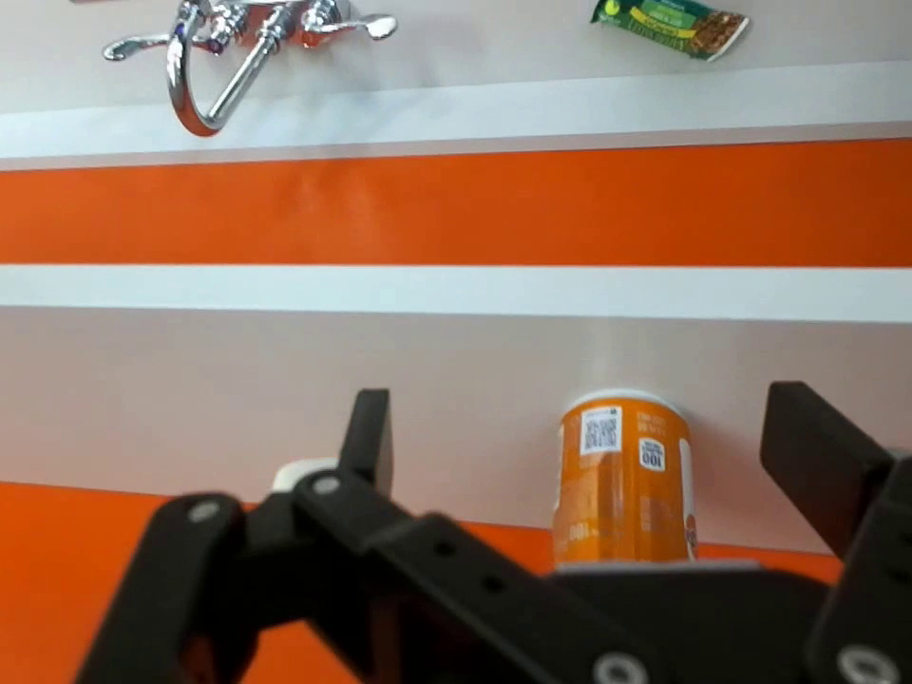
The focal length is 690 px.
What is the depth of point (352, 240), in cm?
64.7
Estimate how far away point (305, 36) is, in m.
0.69
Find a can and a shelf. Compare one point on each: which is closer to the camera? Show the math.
Can: at (622, 484), depth ≈ 26.7 cm
Shelf: at (117, 379), depth ≈ 35.7 cm
Comparison: 26.7 < 35.7
Answer: can
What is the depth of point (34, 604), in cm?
43.6
